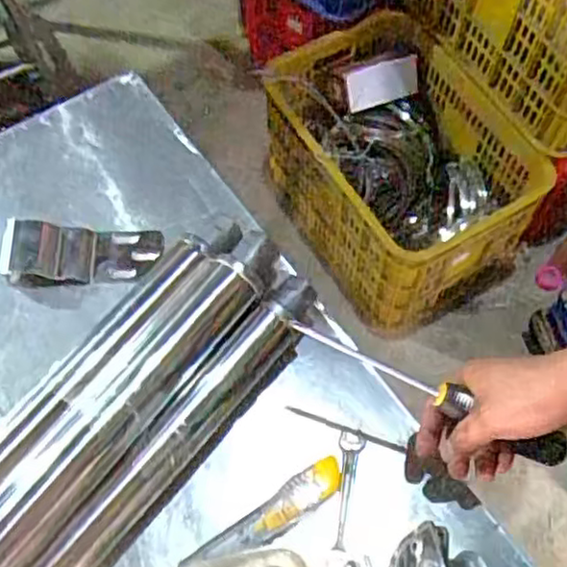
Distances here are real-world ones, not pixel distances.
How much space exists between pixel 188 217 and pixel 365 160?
0.816 metres

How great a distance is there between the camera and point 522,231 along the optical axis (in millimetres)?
1396

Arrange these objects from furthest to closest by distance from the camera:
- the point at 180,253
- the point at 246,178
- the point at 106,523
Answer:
the point at 246,178 > the point at 180,253 > the point at 106,523

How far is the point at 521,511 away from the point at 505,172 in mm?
669

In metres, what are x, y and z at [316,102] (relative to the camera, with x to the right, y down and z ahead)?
(0.068, -0.365, 1.431)

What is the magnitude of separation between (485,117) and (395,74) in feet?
0.721

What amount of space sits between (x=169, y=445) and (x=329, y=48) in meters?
1.086

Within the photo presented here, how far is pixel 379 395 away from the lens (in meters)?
0.635

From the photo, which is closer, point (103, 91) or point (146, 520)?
point (146, 520)

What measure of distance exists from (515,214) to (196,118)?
34.20 inches

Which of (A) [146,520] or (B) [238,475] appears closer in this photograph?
(A) [146,520]

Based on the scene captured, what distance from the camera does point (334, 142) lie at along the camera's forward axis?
1466mm

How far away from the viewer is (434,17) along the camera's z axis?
4.503ft

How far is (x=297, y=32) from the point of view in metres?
1.600

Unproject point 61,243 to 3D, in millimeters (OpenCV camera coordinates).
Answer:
(-215, -38, 694)

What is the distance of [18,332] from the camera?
0.665 m

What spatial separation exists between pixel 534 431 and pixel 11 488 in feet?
1.268

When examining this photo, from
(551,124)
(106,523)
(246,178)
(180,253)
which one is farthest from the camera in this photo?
(246,178)

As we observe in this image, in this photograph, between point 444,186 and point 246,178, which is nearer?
point 444,186

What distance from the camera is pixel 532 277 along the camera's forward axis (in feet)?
4.867

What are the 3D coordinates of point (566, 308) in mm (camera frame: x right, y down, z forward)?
(561, 50, 1351)

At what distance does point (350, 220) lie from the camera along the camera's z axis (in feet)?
4.530

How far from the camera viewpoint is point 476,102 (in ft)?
4.500
